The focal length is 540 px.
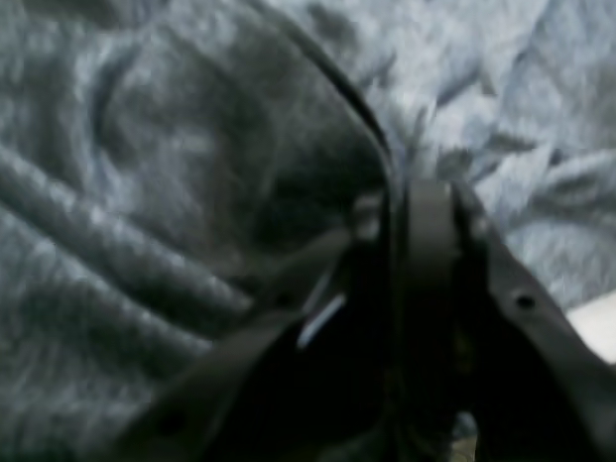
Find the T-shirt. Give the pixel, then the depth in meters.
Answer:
(67, 173), 0.173 meters

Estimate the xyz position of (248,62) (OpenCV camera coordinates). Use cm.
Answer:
(-1.7, -5.3, 18.1)

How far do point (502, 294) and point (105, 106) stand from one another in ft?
0.469

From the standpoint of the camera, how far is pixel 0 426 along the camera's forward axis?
0.487 ft

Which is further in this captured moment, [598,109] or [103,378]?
[598,109]

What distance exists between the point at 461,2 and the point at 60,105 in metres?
0.163

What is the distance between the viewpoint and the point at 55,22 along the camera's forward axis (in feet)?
0.658

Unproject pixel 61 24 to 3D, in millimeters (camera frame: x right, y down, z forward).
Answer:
(-79, -68, 200)

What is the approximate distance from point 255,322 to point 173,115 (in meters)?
0.117

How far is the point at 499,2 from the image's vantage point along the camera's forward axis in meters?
0.237

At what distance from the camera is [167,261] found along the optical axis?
16.4cm

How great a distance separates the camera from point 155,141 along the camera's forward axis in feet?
0.593

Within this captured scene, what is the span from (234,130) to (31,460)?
0.105 m

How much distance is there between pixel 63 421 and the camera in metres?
0.149

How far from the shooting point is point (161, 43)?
18.8cm

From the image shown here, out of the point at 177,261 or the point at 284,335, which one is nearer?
the point at 284,335

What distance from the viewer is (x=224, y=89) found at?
0.183 metres

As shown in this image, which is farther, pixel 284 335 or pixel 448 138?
pixel 448 138
